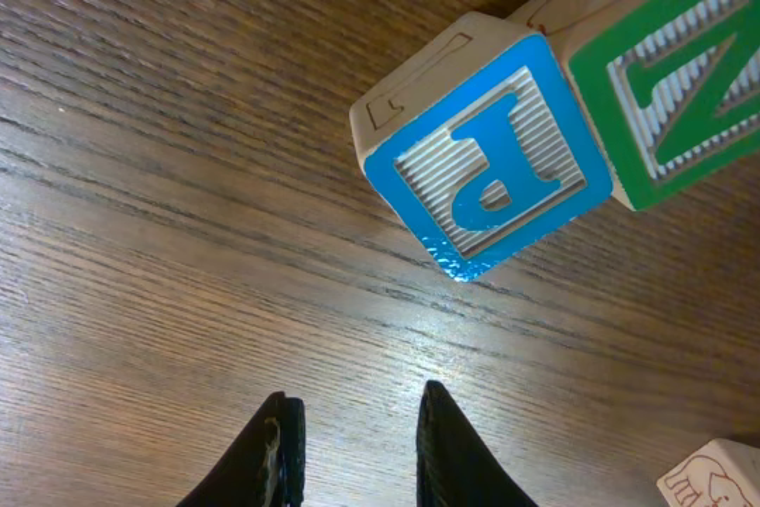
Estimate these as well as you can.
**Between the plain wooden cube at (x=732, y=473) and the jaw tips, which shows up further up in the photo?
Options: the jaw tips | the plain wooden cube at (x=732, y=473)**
the jaw tips

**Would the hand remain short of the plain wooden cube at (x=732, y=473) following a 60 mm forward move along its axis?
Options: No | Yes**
No

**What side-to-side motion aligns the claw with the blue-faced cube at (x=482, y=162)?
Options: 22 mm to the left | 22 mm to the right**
22 mm to the right

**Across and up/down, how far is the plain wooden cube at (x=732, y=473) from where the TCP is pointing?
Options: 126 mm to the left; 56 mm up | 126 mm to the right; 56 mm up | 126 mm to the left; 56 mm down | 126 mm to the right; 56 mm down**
126 mm to the right; 56 mm down

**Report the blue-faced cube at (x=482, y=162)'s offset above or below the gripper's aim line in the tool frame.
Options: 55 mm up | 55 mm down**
55 mm up

